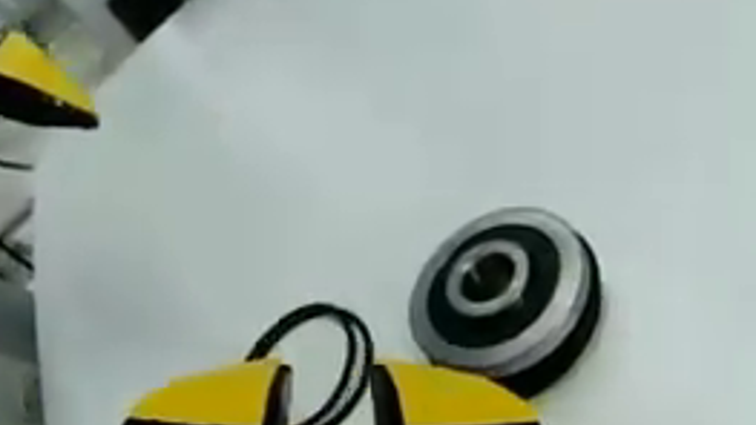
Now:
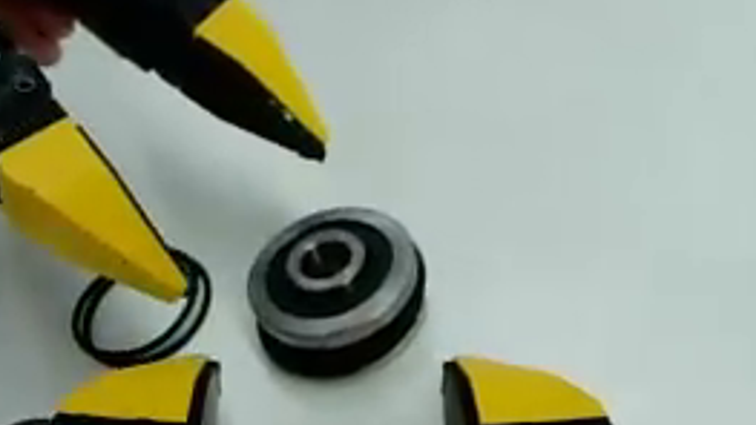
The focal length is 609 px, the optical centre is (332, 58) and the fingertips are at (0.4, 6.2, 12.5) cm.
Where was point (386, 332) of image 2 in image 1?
[570, 341]
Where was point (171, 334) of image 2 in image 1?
[340, 394]
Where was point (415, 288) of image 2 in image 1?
[591, 284]
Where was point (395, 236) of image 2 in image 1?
[555, 231]
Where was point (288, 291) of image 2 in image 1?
[456, 321]
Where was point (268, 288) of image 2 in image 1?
[434, 323]
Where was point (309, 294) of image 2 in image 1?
[479, 320]
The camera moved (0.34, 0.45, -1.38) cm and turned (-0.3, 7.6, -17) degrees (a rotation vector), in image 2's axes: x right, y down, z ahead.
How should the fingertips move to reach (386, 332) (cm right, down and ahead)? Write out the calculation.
Match in image 1: (570, 341)
Lens distortion: too large to triangulate
Estimated depth: about 12.7 cm
Right of the camera: about 1.2 cm
Down from the camera: about 6.2 cm
Offset = (right, down, depth) - fingertips = (1.2, 6.2, 12.7) - (0.4, 6.2, 12.5) = (0.8, 0.0, 0.2) cm
Between the fingers? yes
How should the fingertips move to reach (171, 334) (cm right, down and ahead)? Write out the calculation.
Match in image 1: (340, 394)
Lens distortion: too large to triangulate
Estimated depth: about 15.4 cm
Right of the camera: about -4.5 cm
Down from the camera: about 7.8 cm
Offset = (right, down, depth) - fingertips = (-4.5, 7.8, 15.4) - (0.4, 6.2, 12.5) = (-4.9, 1.6, 2.9) cm
Between the fingers? no
